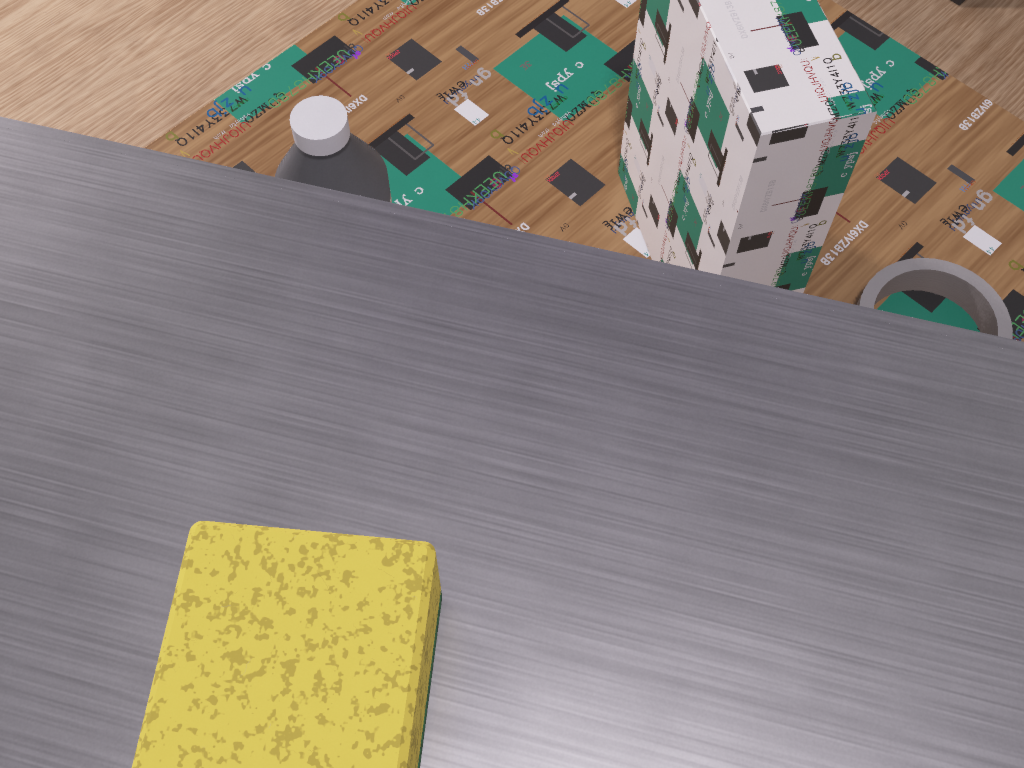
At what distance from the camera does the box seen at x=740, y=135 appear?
22.4 inches
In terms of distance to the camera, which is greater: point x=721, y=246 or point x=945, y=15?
Point x=945, y=15
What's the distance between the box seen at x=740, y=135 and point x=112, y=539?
14.4 inches
